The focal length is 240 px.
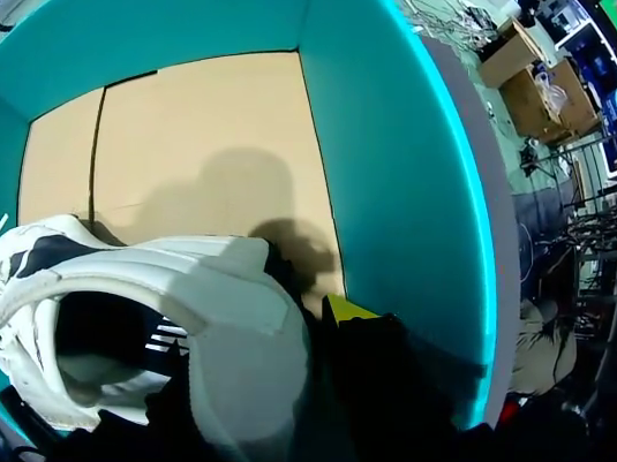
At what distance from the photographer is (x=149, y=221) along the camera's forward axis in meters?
0.16

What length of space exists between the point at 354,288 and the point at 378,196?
0.08 metres

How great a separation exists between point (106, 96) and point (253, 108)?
163mm

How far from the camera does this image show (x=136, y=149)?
0.532 feet

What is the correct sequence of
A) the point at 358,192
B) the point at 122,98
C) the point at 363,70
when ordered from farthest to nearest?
1. the point at 122,98
2. the point at 358,192
3. the point at 363,70

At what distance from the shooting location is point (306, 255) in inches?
7.29

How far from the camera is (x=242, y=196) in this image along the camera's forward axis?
0.586 feet

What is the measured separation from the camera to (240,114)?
0.18 meters

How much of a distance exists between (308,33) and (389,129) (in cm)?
13.9

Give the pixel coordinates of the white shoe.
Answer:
(133, 301)

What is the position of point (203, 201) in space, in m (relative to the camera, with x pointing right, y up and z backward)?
(-0.080, 0.022, -0.173)

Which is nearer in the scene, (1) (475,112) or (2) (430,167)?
(2) (430,167)

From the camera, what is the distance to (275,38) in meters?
0.17

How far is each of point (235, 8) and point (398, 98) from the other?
16.2cm

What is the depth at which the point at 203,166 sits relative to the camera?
0.569ft

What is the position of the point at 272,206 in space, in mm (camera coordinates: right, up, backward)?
(-27, 18, -182)

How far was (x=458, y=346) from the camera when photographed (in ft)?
0.23

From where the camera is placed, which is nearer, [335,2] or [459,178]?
[459,178]
